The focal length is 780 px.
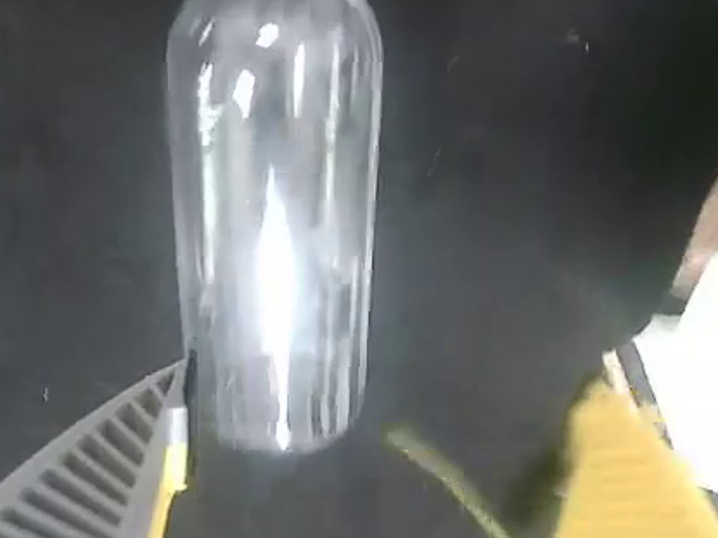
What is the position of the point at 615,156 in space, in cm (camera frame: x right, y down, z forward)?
(6.0, -2.6, 19.3)

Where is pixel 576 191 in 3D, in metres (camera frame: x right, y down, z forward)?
(0.052, -0.019, 0.196)

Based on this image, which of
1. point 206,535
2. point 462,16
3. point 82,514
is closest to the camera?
point 82,514

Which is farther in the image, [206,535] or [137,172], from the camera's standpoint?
[206,535]

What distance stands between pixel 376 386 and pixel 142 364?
0.063 meters

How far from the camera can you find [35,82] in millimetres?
173

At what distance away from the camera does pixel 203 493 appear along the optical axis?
0.224 meters

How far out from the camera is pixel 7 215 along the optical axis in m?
0.185

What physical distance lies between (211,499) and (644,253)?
5.29 inches

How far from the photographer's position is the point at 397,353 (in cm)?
21.0

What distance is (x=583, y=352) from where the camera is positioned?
214mm

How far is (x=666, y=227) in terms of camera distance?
202mm

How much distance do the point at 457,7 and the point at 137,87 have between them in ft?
0.241

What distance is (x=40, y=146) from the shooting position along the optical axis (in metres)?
0.179

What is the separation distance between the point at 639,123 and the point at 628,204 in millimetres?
20

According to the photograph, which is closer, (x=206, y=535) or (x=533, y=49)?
(x=533, y=49)

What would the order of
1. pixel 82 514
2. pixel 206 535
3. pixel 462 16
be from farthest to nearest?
pixel 206 535, pixel 462 16, pixel 82 514

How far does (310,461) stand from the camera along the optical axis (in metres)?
0.222

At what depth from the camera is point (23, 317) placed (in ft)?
0.643

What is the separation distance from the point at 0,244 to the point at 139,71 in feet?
0.185

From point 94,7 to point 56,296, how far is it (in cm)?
7.2

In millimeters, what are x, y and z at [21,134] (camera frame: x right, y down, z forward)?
(-79, -32, 177)
